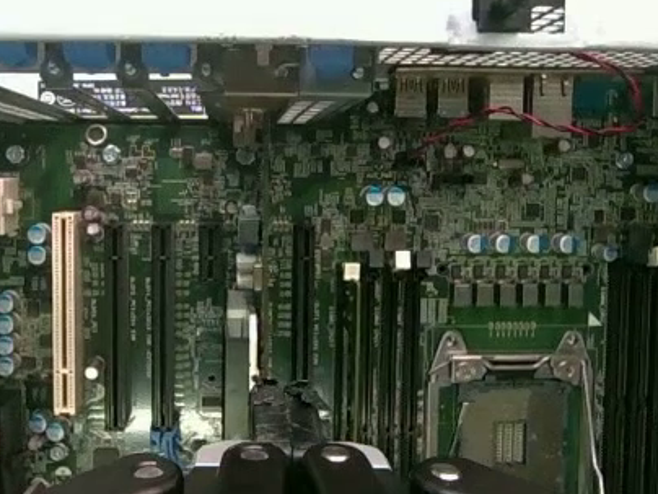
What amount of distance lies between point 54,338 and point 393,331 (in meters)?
0.15

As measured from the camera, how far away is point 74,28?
12.2 cm

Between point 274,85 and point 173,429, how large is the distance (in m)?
0.18

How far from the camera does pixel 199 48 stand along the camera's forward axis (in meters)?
0.16

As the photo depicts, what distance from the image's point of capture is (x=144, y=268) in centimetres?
27.6

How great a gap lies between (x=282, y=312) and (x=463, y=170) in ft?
0.33

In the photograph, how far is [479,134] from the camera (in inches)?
11.38

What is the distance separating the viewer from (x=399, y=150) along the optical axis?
286 millimetres

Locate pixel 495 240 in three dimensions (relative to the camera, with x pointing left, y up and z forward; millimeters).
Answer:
(-73, 3, 294)

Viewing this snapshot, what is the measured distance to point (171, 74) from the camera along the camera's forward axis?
0.16 meters

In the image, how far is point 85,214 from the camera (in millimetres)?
261

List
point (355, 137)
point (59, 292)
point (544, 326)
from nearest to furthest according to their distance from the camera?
point (59, 292) → point (355, 137) → point (544, 326)

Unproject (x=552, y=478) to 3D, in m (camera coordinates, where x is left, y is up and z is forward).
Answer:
(-0.101, -0.105, 0.312)

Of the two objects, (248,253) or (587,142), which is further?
(587,142)

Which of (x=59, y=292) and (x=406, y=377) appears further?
(x=406, y=377)

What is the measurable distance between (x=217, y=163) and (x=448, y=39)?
0.16m

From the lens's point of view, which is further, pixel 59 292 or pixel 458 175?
pixel 458 175

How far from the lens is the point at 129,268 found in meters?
0.28

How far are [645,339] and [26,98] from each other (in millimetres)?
278

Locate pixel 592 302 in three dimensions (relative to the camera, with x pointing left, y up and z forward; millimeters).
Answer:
(-118, -25, 308)

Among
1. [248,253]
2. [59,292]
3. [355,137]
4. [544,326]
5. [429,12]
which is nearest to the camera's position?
[429,12]

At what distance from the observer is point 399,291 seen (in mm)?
292

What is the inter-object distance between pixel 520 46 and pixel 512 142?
16.2 cm
